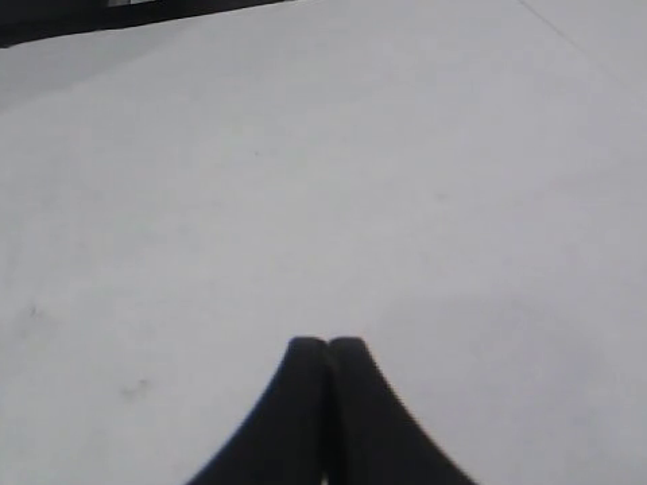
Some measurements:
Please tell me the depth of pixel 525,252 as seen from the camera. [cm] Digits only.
31.8
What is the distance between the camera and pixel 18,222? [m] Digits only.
0.353
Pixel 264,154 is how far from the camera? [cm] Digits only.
38.7
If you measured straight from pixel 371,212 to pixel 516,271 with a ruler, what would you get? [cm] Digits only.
8.0
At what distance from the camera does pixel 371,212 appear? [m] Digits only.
0.345
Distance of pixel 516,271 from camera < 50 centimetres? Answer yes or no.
yes
